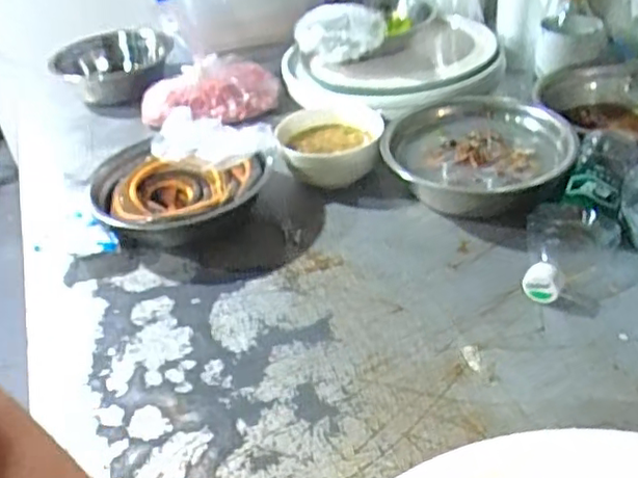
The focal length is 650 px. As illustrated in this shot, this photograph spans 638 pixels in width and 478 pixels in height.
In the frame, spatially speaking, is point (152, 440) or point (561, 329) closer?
point (152, 440)

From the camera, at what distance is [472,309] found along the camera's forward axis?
585 millimetres

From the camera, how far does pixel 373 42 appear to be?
86.8cm

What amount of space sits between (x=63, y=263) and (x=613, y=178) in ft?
1.869

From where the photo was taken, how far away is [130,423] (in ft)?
1.700

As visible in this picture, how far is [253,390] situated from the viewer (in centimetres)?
53.5

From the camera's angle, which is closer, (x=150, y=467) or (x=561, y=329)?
(x=150, y=467)

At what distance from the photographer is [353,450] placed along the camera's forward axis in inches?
18.93

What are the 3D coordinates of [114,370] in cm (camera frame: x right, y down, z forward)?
(-17.9, 11.5, 56.7)

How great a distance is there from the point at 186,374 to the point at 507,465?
27.7 cm

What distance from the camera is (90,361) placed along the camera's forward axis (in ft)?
1.894

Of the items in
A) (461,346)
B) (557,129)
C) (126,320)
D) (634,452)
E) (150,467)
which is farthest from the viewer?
(557,129)

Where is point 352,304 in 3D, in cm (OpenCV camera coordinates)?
(3.2, 6.2, 61.1)

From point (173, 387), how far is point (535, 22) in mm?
705

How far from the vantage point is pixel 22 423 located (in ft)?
0.921

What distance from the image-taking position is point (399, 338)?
0.570 m

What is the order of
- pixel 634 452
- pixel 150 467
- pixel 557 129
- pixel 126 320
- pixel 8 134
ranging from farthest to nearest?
pixel 8 134
pixel 557 129
pixel 126 320
pixel 150 467
pixel 634 452

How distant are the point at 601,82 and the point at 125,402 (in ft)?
2.233

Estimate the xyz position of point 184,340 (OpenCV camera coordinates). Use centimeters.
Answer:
(-12.3, 9.2, 59.0)

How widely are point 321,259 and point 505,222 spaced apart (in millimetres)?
197

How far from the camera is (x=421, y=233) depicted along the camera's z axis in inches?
27.01

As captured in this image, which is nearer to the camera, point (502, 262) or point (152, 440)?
point (152, 440)

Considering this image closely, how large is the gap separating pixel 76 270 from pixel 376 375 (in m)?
0.349
